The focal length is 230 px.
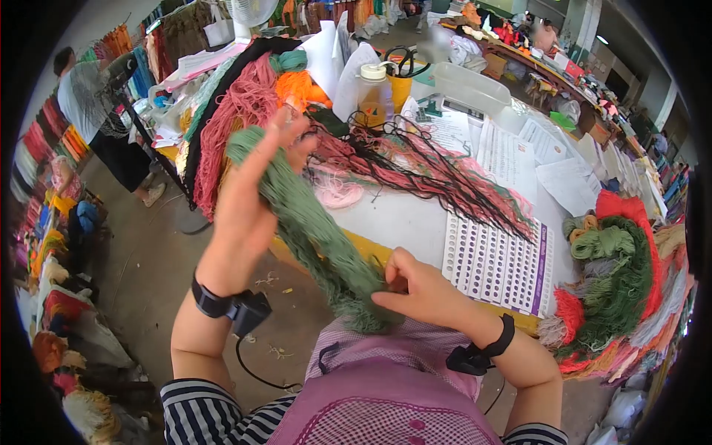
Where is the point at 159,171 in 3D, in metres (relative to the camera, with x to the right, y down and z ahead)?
(-1.573, -0.411, 1.280)

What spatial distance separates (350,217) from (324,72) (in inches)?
13.49

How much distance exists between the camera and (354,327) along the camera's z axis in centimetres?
46.2

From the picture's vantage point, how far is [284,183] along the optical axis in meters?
0.22

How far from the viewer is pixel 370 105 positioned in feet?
1.71

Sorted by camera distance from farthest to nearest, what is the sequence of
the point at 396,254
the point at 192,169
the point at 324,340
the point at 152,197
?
1. the point at 152,197
2. the point at 324,340
3. the point at 192,169
4. the point at 396,254

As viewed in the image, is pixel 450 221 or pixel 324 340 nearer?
pixel 450 221

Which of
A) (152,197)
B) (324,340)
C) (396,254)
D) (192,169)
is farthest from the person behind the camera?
(152,197)

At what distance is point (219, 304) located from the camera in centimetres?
21.7

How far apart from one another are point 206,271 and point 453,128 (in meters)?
0.67

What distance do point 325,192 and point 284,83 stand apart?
10.27 inches

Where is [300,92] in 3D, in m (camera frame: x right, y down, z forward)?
(-0.120, -0.281, 0.426)

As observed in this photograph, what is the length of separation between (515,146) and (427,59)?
273.0 cm

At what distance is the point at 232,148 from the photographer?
0.684ft

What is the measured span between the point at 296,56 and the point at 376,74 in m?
0.18

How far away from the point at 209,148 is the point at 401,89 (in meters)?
0.51

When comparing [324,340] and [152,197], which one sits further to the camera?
[152,197]

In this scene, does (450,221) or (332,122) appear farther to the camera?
(332,122)

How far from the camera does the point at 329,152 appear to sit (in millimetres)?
451

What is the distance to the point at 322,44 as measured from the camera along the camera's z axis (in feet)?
1.31

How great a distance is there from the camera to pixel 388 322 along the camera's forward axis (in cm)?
47.1

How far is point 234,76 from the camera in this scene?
35.2 centimetres

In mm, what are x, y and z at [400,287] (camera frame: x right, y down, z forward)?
(65, 96, 328)
